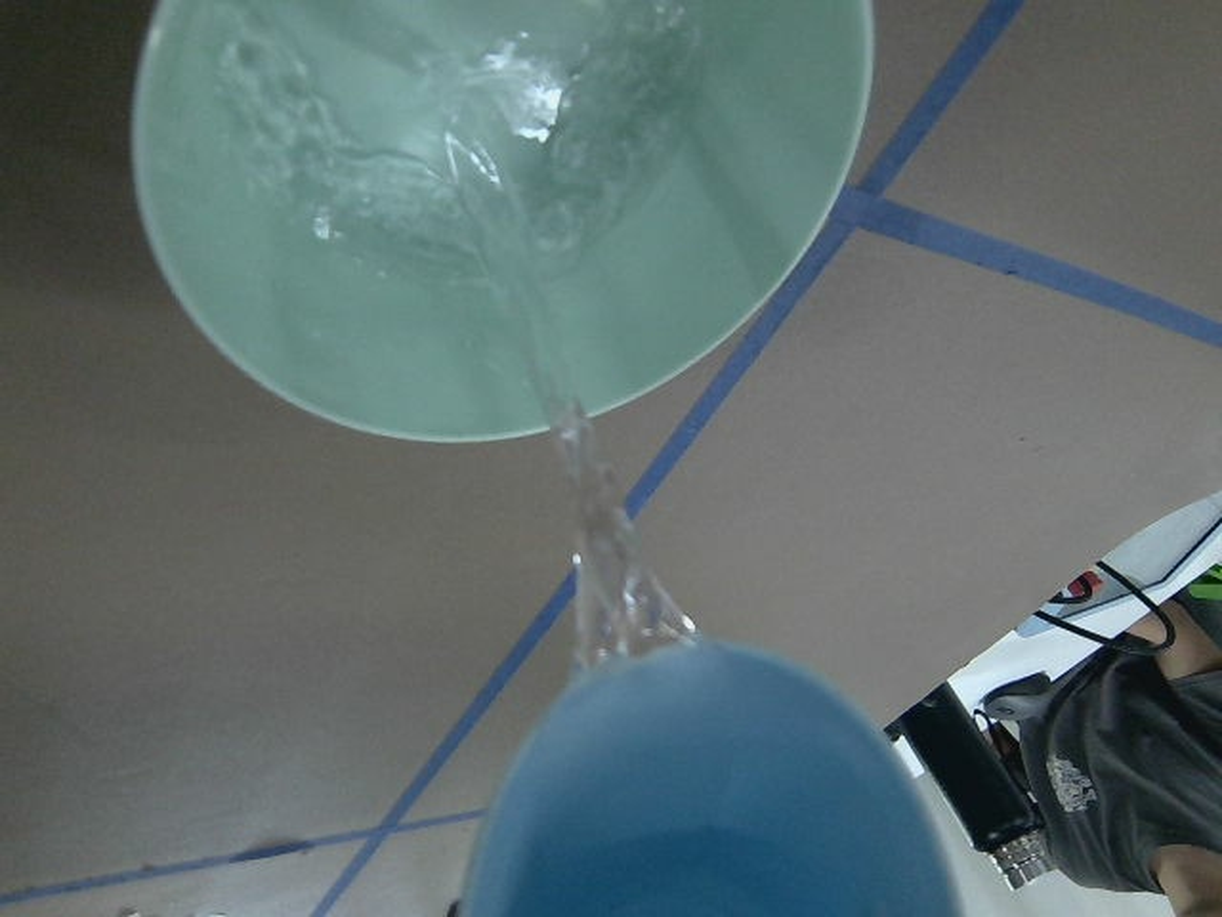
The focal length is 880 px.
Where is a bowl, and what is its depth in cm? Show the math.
Position in the image: (285, 308)
Endpoints: (144, 221), (823, 221)
Size in pixels = 823 - 144 = 679 px
Actual size ≈ 11.9 cm
Distance from the camera = focal length · actual size / size in pixels = 880 · 11.9 / 679 = 15.4 cm
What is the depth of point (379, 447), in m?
0.240
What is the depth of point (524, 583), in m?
0.321
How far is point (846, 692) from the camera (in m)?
0.563
